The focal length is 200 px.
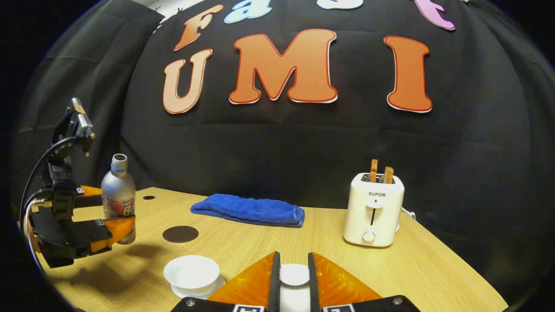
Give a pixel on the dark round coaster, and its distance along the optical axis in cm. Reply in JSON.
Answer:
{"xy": [181, 234], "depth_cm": 40.3}

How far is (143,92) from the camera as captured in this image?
79.4cm

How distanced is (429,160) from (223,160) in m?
0.695

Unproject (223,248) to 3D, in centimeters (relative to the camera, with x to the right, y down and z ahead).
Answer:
(-12.1, 22.5, 36.5)

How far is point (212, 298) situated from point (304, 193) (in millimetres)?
562

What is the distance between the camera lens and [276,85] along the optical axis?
1.912ft

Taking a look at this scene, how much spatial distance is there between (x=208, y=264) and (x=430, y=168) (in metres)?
0.621

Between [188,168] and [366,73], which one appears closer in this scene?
[366,73]

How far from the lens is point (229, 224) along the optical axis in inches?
19.76

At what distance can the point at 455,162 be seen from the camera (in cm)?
40.3

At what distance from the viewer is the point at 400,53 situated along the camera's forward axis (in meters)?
0.416

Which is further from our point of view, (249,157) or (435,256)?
(249,157)

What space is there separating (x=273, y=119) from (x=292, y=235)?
0.396 metres

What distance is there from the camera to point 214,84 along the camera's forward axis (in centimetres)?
66.3

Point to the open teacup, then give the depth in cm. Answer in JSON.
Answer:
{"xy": [192, 273], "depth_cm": 19.8}

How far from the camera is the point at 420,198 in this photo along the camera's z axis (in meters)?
0.475

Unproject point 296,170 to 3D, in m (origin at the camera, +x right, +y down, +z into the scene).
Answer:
(0.062, 0.052, 0.612)

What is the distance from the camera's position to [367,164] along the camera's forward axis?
0.532 m

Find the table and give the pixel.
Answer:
[435, 286]

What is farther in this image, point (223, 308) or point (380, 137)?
point (380, 137)
